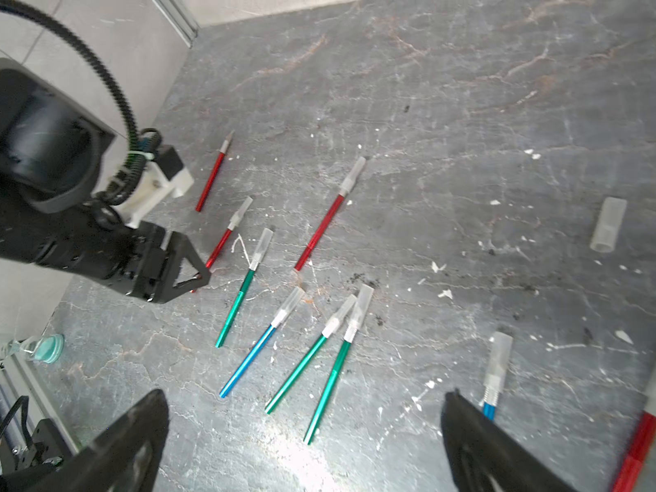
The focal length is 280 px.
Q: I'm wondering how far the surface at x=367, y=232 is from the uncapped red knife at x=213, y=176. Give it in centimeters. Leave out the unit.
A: 25.9
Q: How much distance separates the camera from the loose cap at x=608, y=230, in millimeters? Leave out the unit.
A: 225
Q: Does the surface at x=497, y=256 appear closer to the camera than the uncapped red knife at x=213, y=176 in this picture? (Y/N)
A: Y
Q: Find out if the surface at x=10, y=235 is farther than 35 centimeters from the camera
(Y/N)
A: N
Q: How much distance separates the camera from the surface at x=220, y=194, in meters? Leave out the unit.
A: 0.399
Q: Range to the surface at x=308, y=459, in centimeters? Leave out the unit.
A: 25.2
